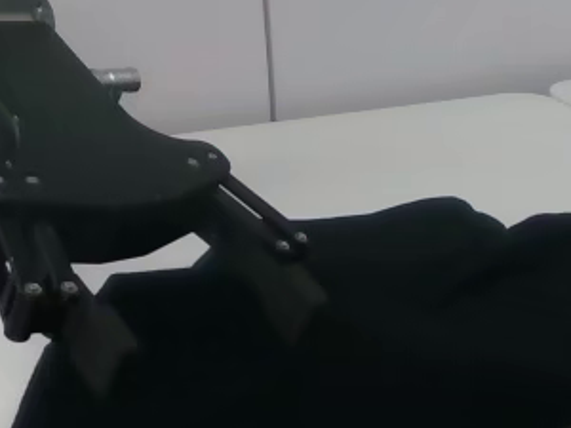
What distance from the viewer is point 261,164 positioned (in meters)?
0.736

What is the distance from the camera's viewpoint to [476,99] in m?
0.852

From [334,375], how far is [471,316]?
7.8 cm

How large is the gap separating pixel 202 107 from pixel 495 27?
0.231m

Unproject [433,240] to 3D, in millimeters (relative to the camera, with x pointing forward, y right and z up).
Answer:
(581, 75, -13)

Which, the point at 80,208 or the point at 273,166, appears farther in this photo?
the point at 273,166

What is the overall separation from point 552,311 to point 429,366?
7.6 cm

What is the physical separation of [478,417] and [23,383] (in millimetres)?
191

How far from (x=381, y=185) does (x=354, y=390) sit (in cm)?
25.5

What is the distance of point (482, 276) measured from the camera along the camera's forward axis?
21.35 inches

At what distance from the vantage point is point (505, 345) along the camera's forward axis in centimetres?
48.1

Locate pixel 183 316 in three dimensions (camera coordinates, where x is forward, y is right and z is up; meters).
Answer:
(0.518, -0.045, -0.046)

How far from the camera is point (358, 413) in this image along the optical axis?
0.438m

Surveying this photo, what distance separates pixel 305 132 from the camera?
0.797m

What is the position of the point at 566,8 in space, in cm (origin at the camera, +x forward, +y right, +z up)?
(88.1, 21.6, 15.9)

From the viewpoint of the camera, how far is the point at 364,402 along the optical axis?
1.459ft

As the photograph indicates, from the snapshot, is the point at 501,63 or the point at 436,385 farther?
the point at 501,63

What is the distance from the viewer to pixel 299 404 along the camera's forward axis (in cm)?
44.6

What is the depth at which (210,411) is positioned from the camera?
446 millimetres

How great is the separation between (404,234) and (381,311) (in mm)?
83

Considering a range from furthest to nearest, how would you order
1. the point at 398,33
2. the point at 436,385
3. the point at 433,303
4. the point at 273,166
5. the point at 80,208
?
1. the point at 398,33
2. the point at 273,166
3. the point at 433,303
4. the point at 436,385
5. the point at 80,208

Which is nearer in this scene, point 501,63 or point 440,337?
point 440,337

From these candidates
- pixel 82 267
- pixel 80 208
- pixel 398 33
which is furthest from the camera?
pixel 398 33
